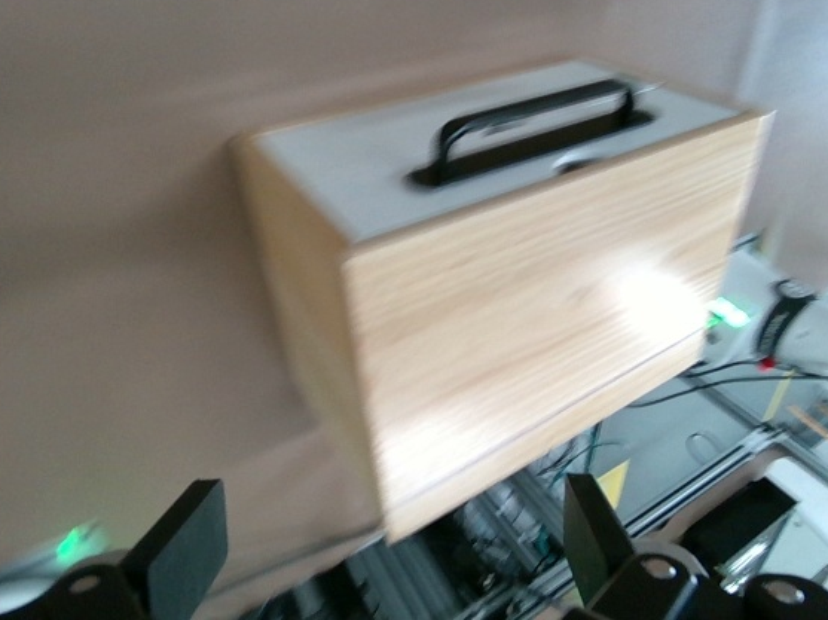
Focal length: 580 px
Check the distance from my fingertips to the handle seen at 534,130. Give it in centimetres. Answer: 29.5
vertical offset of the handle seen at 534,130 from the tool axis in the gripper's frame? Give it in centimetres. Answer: 13.8 up
